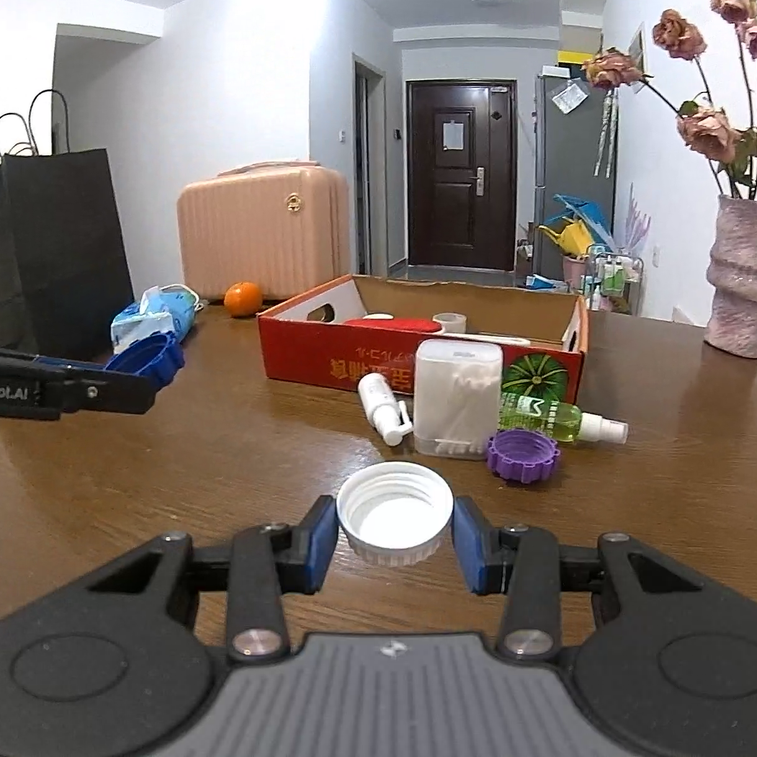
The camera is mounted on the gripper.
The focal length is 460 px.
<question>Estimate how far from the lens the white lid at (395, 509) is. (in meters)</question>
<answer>0.14 meters</answer>
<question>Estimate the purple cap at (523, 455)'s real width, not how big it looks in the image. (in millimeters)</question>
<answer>51 millimeters</answer>
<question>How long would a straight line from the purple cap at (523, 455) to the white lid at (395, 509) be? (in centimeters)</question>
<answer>20 centimeters</answer>
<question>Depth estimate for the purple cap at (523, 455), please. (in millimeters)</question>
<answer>318 millimeters</answer>
